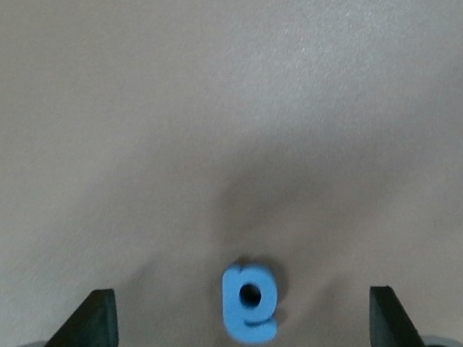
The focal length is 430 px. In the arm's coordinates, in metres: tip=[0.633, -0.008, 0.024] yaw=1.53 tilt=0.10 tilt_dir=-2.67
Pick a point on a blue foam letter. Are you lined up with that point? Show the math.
Blue foam letter: pixel (251, 325)
Spot straight below the gripper: (249, 273)
Gap right in the image ≈ 0.001 m
Gap up in the image ≈ -0.023 m
Image right, in the arm's axes = (cos(yaw), sin(yaw)) = (cos(1.53), sin(1.53)) = (0.041, 0.999)
Image up, in the arm's axes = (-sin(yaw), cos(yaw)) = (-0.999, 0.041)
Move = gap right × image right + gap up × image up = 0.001 × (0.041, 0.999) + (-0.023) × (-0.999, 0.041) = (0.023, 0.000) m
Target = tip + move = (0.633, -0.008) + (0.023, 0.000) = (0.656, -0.008) m
Length of the move = √(0.023² + 0.000²) = 0.023 m
Lined up (within 0.02 m)? 0.023 ≥ 0.02, so no
